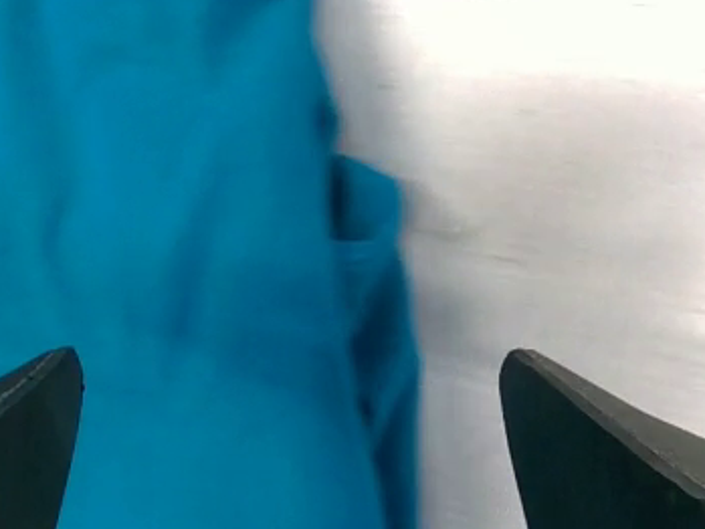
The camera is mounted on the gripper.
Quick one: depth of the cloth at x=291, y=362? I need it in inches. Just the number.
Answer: 8.4
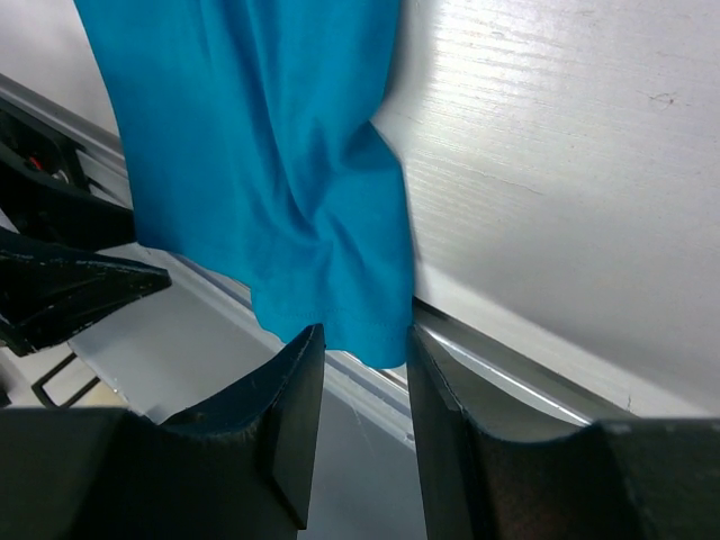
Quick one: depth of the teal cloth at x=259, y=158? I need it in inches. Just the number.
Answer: 7.1
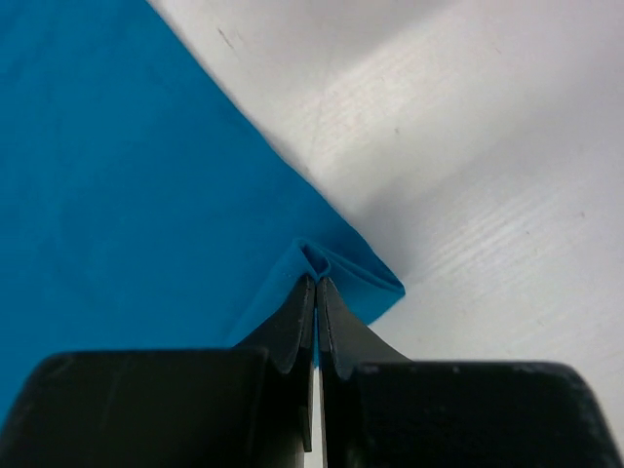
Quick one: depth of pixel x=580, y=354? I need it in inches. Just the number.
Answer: 7.8
